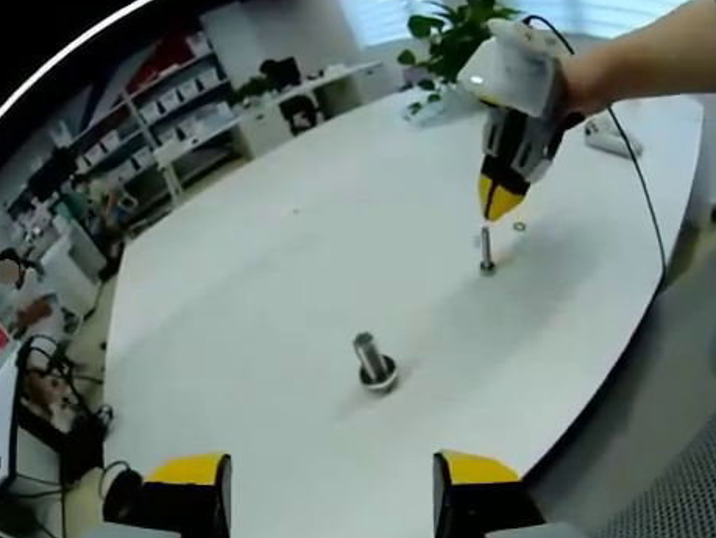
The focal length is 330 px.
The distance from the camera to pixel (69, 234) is 2982 mm.
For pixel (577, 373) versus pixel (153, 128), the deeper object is pixel (153, 128).
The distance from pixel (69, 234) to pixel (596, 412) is 4763 mm.
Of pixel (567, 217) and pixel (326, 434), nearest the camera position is pixel (326, 434).
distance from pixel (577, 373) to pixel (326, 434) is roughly 252 mm
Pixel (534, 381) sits 264 mm from the camera.
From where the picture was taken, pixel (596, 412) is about 226 mm away.
